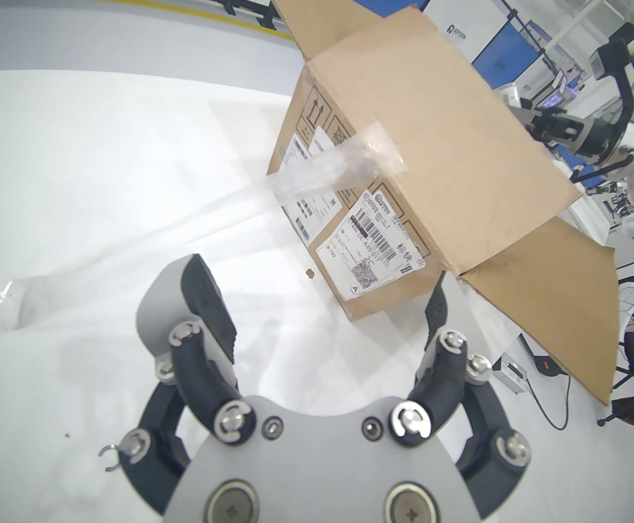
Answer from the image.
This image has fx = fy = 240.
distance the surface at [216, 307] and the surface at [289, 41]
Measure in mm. The segment joining the surface at [216, 307] and the surface at [289, 41] has a length of 2510 millimetres.
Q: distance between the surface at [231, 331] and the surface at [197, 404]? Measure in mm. Taking depth into account, the surface at [231, 331] and the surface at [197, 404] are 48 millimetres apart.
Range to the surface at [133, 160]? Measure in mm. The surface at [133, 160] lies at roughly 265 millimetres from the camera.
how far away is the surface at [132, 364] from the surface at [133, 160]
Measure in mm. Measured point to point, the surface at [133, 160] and the surface at [132, 364] are 226 millimetres apart.
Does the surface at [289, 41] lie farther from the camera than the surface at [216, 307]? Yes
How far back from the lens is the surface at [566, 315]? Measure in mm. The depth at the surface at [566, 315] is 164 millimetres.
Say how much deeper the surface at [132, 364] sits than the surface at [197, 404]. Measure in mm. With the surface at [197, 404] set to zero depth, the surface at [132, 364] sits at 128 millimetres.
